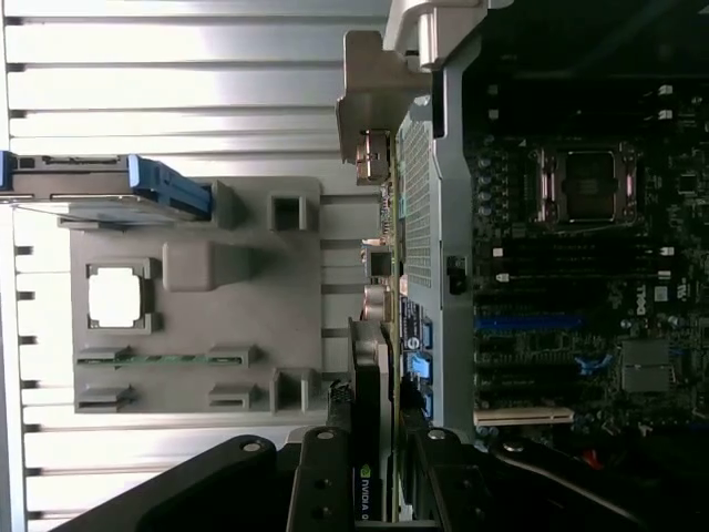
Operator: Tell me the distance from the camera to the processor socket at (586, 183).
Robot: About 37.4 centimeters.
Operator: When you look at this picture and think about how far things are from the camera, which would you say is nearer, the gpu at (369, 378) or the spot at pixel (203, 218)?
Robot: The gpu at (369, 378).
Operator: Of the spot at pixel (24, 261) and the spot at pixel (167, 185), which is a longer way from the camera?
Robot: The spot at pixel (24, 261).
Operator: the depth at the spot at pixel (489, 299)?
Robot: About 37.6 centimeters.
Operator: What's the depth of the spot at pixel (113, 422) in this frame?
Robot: About 39.1 centimeters.
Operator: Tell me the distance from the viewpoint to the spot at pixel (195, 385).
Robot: About 38.5 centimeters.
